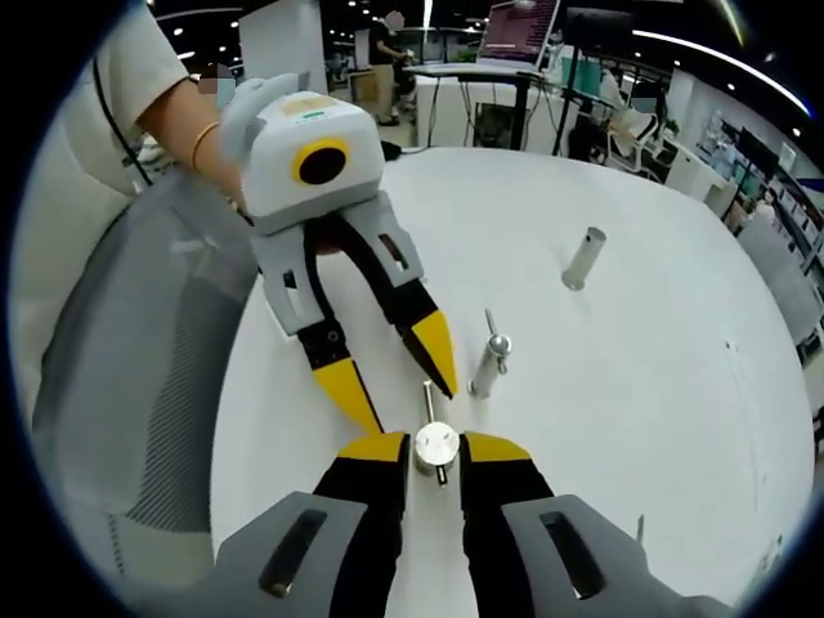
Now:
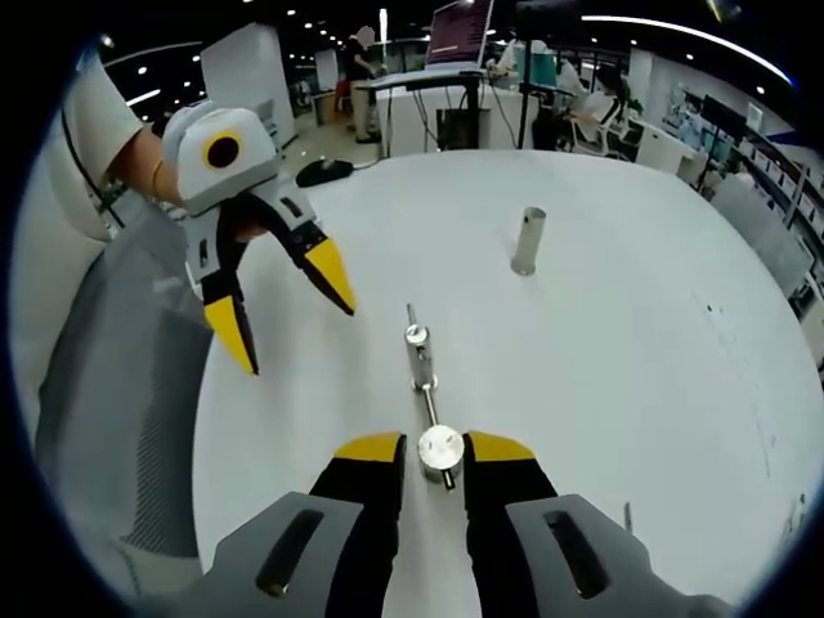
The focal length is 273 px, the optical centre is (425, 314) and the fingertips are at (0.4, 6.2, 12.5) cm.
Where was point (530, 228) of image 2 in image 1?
[589, 247]
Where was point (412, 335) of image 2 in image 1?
[496, 345]
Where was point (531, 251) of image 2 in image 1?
[584, 268]
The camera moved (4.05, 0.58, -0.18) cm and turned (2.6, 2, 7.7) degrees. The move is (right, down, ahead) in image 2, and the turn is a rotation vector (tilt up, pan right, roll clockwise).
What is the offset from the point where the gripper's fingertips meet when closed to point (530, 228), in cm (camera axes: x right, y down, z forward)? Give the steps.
Match in image 1: (589, 247)
Lens distortion: too large to triangulate
Depth by eye ~ 21.3 cm
Right of the camera ~ 8.9 cm
Down from the camera ~ -7.3 cm
From the fingertips = (right, down, depth) - fingertips = (8.9, -7.3, 21.3) - (0.4, 6.2, 12.5) = (8.5, -13.5, 8.8) cm
Is that point where the fingertips would close? no
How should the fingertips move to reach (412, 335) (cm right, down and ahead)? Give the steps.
Match in image 1: (496, 345)
Lens distortion: small
Corrected for the turn = (496, 345) rotated by (-2.6, -2, -7.7) degrees = (491, 348)
Disparity in x = 491 - 412 = 79 px
Pixels from centre = 491 - 425 = 66 px
Depth = (focal length * move right - pixels from centre * move ahead) / disparity = (273 * 4.05 - 66 * (-0.18)) / 79 = (1105.65 - (-11.88)) / 79 = 1117.53 / 79 = 14.1 cm
Right of the camera = (x - centre x) * depth / focal length = (412 - 425) * 14.1 / 273 = -0.7 cm
Down from the camera = (y - centre y) * depth / focal length = (335 - 314) * 14.1 / 273 = 1.1 cm
From the fingertips = (right, down, depth) - fingertips = (-0.7, 1.1, 14.1) - (0.4, 6.2, 12.5) = (-1.1, -5.1, 1.6) cm
Is that point where the fingertips would close? no
